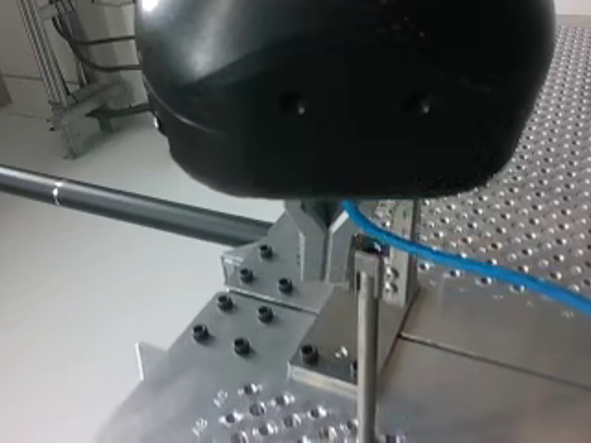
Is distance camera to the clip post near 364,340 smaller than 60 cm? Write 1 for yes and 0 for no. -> 1
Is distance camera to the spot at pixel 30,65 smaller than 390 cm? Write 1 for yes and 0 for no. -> 1
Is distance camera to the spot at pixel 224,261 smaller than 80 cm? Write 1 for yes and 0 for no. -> 1
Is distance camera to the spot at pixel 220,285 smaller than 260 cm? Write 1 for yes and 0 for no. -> 1
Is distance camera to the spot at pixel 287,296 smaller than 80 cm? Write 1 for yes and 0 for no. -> 1
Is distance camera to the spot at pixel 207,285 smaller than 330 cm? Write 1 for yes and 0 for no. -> 1
